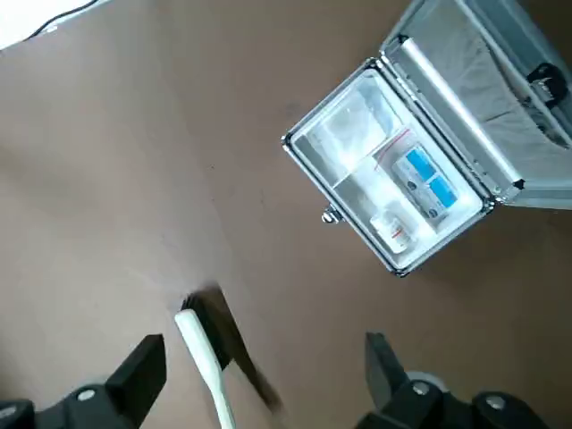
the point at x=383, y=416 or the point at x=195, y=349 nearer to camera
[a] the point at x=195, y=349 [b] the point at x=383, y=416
b
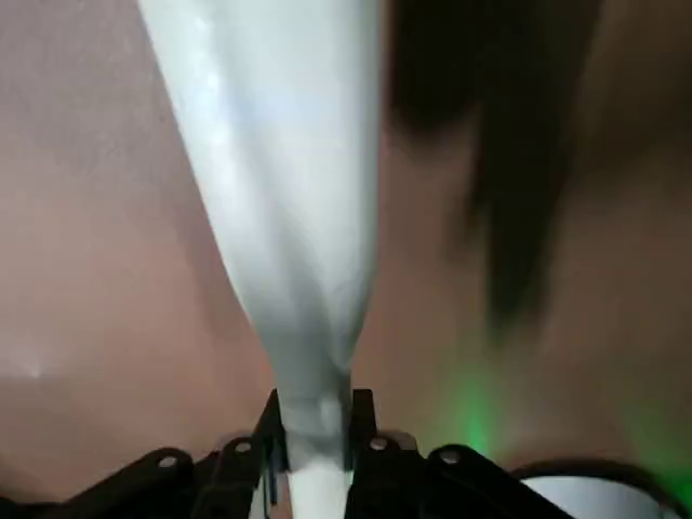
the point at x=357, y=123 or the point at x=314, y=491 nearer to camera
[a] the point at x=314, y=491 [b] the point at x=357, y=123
b
